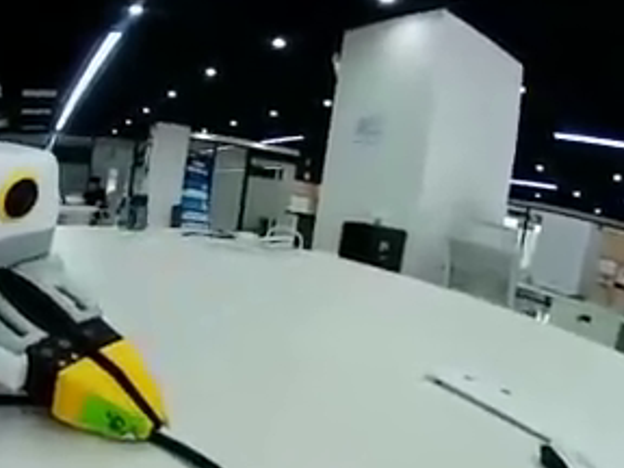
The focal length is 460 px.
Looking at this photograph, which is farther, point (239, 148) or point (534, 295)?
point (239, 148)

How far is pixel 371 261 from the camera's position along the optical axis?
2745 millimetres

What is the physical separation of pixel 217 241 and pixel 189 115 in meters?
4.954

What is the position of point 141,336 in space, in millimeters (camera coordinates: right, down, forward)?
(-138, 79, 347)

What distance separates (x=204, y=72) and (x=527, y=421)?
5.168 metres

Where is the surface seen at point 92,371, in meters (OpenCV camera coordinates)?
(-0.100, 0.057, 0.183)

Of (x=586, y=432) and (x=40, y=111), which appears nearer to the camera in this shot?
(x=586, y=432)

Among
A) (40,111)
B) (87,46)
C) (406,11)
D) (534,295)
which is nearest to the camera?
(534,295)

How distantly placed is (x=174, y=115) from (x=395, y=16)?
3.557 m

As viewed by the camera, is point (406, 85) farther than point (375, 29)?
No

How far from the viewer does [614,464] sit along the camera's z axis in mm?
224

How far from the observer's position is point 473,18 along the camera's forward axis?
9.898ft

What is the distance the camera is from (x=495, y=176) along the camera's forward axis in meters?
3.145

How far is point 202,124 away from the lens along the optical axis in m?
5.892

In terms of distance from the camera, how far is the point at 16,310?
0.636ft

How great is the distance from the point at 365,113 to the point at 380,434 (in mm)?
3170

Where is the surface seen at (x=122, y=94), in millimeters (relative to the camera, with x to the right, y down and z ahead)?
(-2311, -1930, 5339)

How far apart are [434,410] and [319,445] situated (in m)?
0.106

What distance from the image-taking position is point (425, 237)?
9.218 feet

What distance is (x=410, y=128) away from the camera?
2877mm

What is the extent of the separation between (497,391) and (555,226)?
210.0 centimetres

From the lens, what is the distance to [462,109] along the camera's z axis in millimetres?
2897

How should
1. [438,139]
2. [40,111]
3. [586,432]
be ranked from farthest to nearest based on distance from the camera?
1. [40,111]
2. [438,139]
3. [586,432]
